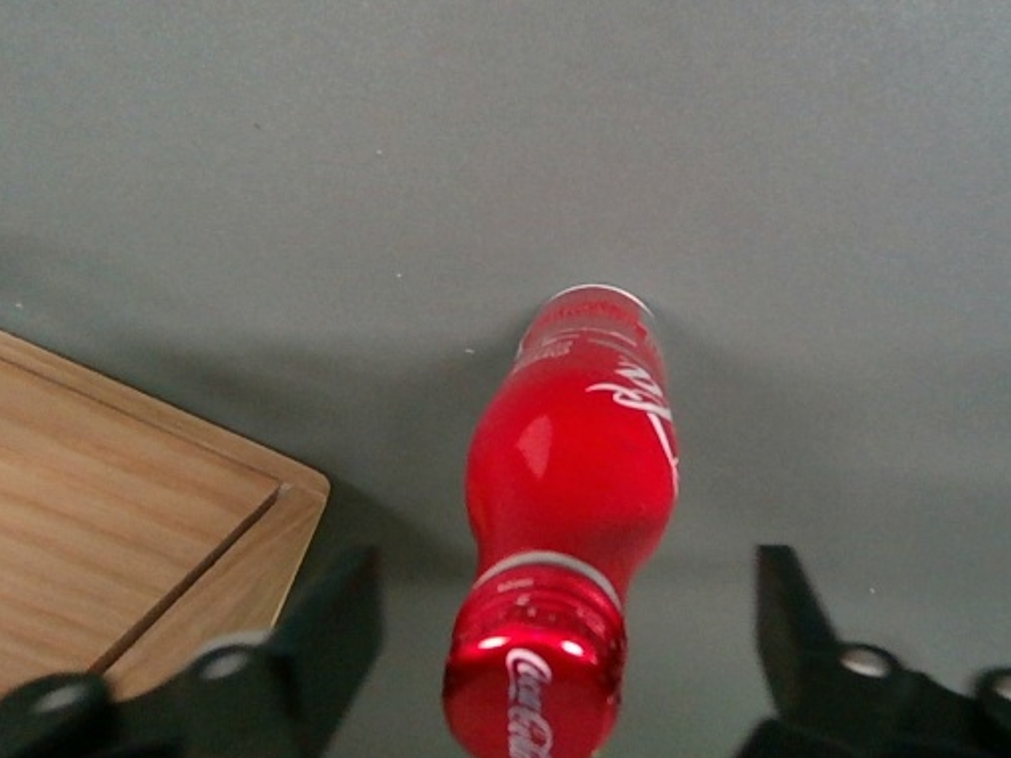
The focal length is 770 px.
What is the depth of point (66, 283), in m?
0.288
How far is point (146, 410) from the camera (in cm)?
27.5
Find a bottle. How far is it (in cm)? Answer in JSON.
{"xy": [568, 464], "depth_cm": 16.2}
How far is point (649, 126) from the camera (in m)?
0.273
